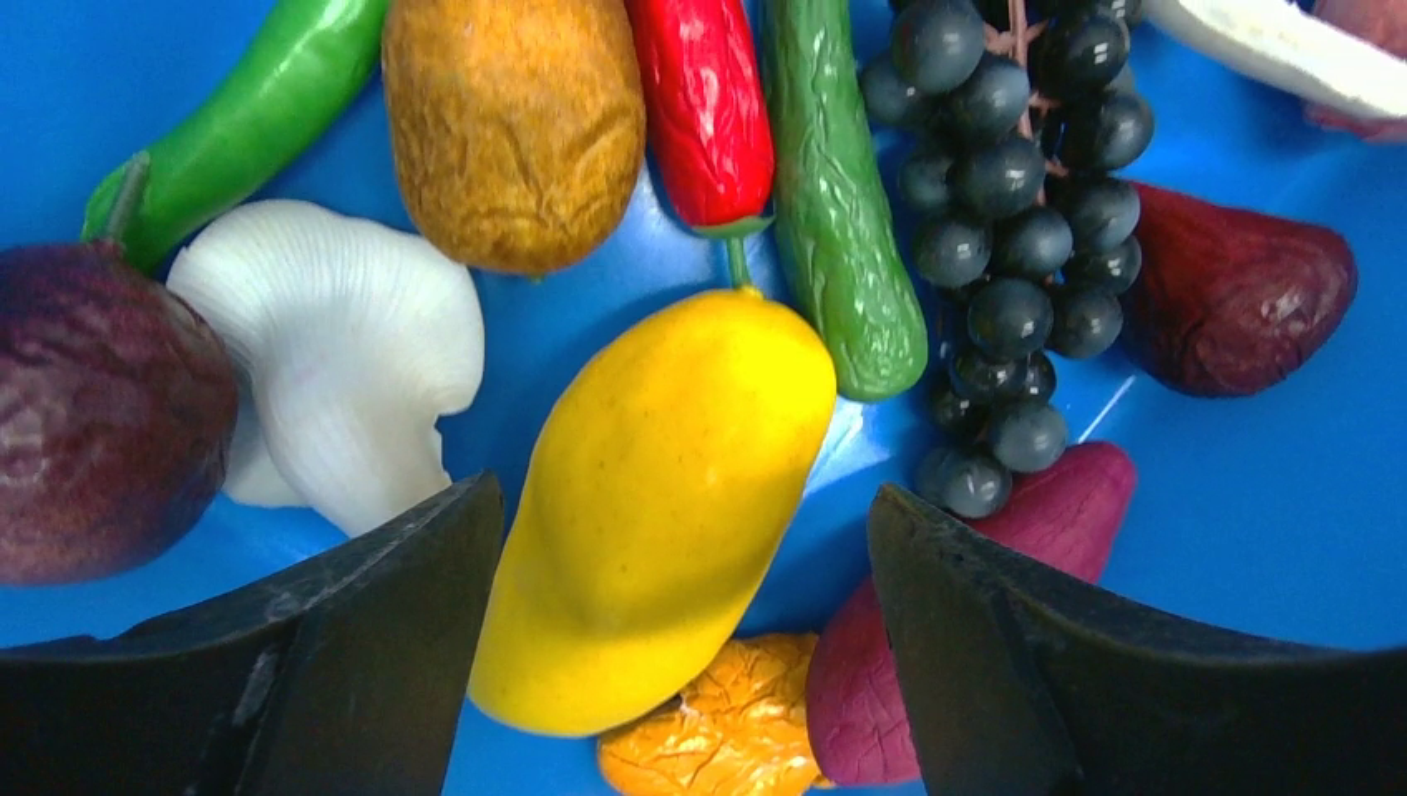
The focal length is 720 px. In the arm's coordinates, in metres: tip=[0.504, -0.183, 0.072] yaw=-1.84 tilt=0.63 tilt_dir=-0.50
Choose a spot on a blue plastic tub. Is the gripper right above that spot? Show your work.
Blue plastic tub: at (1263, 539)
Where the gripper would land: (681, 495)
Gap right in the image ≈ 0.140 m
Gap up in the image ≈ -0.018 m
Image right, in the arm's axes = (cos(yaw), sin(yaw)) = (cos(-1.84), sin(-1.84)) = (-0.266, -0.964)
Image up, in the arm's axes = (-sin(yaw), cos(yaw)) = (0.964, -0.266)
Move = gap right × image right + gap up × image up = 0.140 × (-0.266, -0.964) + (-0.018) × (0.964, -0.266) = (-0.055, -0.130) m
Goal = tip + move = (0.504, -0.183) + (-0.055, -0.130) = (0.449, -0.313) m
Distance to move = √((-0.055)² + (-0.130)²) = 0.141 m
Lined up (within 0.02 m)? 0.141 ≥ 0.02, so no
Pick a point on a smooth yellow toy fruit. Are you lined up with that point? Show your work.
Smooth yellow toy fruit: at (681, 435)
Where the gripper would land: (681, 495)
Gap right in the image ≈ 0.001 m
Gap up in the image ≈ 0.012 m
Image right, in the arm's axes = (cos(yaw), sin(yaw)) = (cos(-1.84), sin(-1.84)) = (-0.266, -0.964)
Image up, in the arm's axes = (-sin(yaw), cos(yaw)) = (0.964, -0.266)
Move = gap right × image right + gap up × image up = 0.001 × (-0.266, -0.964) + 0.012 × (0.964, -0.266) = (0.011, -0.004) m
Goal = tip + move = (0.504, -0.183) + (0.011, -0.004) = (0.515, -0.187) m
Distance to move = √(0.011² + (-0.004)²) = 0.012 m
Lined up (within 0.02 m)? 0.012 < 0.02, so yes
